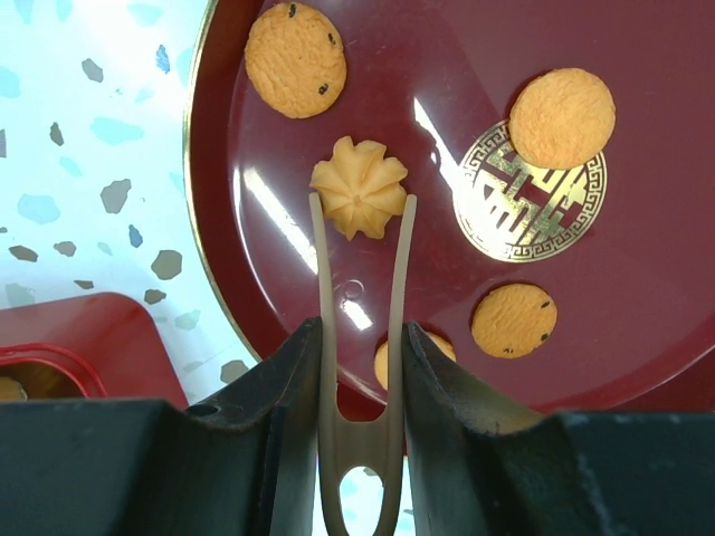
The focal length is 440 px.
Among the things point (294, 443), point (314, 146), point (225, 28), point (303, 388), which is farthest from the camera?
point (314, 146)

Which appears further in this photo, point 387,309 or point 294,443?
point 387,309

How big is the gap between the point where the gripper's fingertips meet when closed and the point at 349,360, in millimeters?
96

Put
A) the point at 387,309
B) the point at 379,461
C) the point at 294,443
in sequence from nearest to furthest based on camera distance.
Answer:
the point at 294,443 < the point at 379,461 < the point at 387,309

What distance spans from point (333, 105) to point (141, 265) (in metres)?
0.128

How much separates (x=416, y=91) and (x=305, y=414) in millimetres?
155

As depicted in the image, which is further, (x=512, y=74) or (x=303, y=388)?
(x=512, y=74)

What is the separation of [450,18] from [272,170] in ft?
0.325

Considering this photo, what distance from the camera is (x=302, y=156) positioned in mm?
199

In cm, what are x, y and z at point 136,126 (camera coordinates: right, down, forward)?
(-10.5, -6.8, 19.9)

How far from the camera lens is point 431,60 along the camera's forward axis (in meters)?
0.183

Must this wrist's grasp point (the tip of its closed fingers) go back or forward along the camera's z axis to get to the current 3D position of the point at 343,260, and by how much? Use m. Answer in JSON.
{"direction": "forward", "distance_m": 0.070}

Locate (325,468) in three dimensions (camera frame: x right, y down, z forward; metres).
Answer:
(-0.011, 0.053, 0.121)

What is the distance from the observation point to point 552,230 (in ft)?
0.692

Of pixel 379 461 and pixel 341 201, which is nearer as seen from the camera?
pixel 379 461

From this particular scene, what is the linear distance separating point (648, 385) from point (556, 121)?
0.161 m

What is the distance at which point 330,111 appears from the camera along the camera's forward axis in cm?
19.1

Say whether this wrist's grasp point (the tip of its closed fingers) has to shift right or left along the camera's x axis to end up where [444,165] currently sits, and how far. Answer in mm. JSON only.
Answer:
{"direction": "right", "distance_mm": 37}

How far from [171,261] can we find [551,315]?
0.642 ft

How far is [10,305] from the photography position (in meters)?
0.236

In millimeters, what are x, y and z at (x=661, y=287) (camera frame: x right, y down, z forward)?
(152, 7, 224)

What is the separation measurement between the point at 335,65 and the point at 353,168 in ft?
0.138

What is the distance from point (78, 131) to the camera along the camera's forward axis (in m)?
0.200

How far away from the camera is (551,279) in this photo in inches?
8.72

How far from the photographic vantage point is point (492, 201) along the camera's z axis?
8.10 inches

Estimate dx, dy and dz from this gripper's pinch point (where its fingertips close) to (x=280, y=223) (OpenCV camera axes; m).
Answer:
(-0.040, -0.042, 0.062)

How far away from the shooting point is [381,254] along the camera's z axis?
0.713ft
